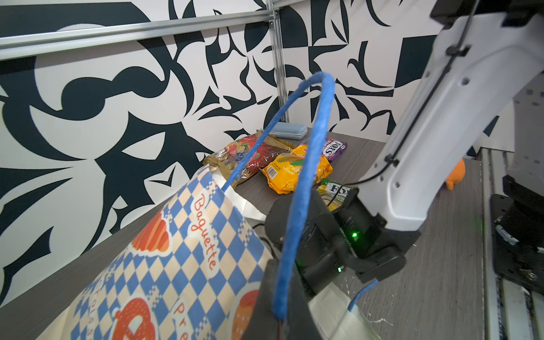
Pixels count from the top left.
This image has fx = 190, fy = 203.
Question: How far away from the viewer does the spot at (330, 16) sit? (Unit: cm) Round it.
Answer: approx. 65 centimeters

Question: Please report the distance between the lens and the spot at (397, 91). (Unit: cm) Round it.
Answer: approx. 63 centimeters

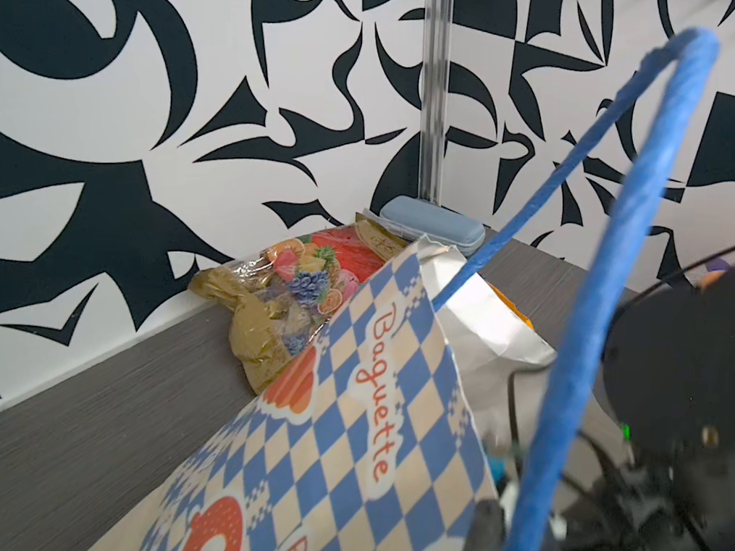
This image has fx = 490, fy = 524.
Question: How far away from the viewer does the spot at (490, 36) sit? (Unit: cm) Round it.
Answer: approx. 77 centimeters

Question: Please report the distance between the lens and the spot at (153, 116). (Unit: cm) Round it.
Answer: approx. 60 centimeters

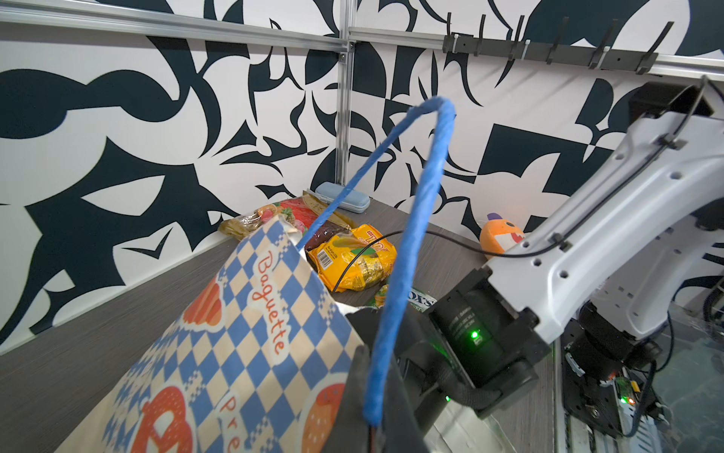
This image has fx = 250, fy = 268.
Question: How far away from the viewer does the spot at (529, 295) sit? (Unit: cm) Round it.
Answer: approx. 19 centimeters

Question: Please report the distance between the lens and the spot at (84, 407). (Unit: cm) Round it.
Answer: approx. 32 centimeters

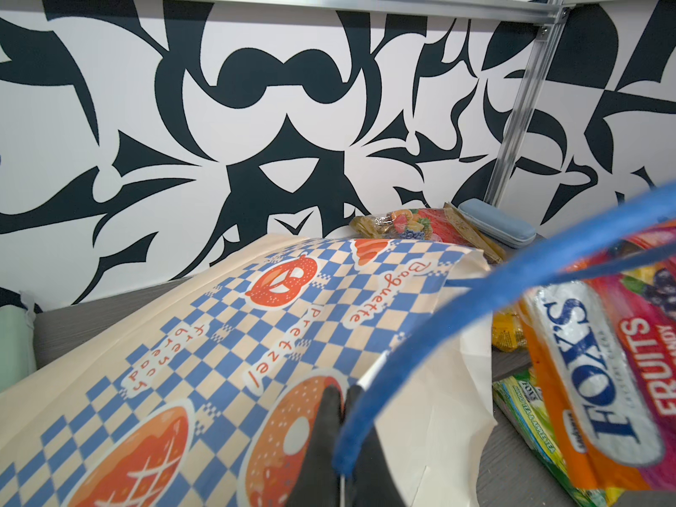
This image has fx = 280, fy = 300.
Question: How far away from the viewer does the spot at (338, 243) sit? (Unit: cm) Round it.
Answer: approx. 20 centimeters

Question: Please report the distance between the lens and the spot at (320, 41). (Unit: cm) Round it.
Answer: approx. 45 centimeters

